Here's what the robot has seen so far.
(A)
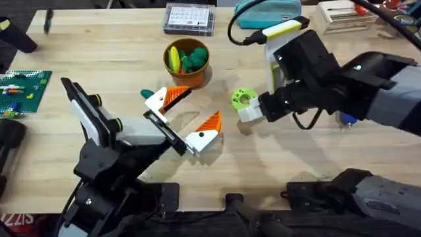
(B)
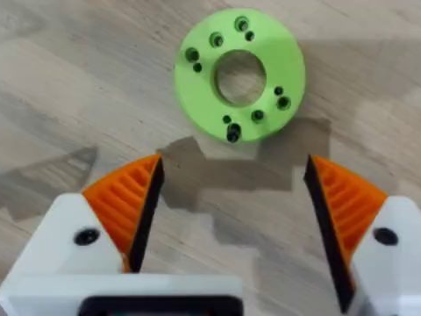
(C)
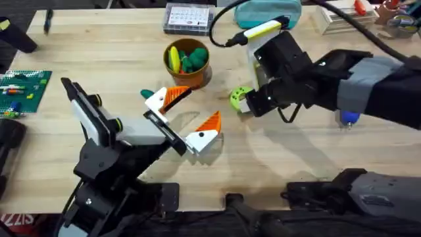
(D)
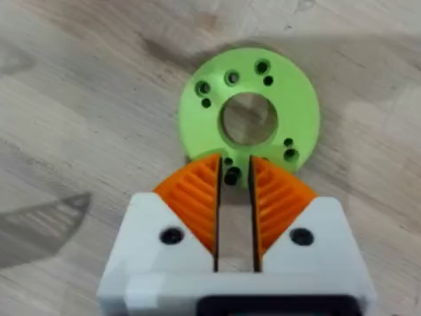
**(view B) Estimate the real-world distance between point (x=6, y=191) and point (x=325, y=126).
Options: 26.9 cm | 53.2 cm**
26.9 cm

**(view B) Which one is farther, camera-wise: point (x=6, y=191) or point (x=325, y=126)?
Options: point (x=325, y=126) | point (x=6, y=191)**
point (x=6, y=191)

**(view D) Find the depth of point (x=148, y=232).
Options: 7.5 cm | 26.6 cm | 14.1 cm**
14.1 cm

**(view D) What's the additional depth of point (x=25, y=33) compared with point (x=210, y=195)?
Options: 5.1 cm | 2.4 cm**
5.1 cm

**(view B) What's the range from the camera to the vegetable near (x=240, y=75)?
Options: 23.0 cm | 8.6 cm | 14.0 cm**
23.0 cm

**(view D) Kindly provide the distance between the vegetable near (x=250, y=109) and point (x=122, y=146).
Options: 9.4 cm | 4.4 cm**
9.4 cm

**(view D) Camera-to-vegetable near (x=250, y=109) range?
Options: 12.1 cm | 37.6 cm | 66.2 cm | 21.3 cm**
21.3 cm

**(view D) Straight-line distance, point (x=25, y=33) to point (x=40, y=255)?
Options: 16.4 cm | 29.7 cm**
16.4 cm

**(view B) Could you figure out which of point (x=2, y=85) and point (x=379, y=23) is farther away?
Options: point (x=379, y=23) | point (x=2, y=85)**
point (x=2, y=85)

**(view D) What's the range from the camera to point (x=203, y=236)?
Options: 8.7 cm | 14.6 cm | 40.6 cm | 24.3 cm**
14.6 cm

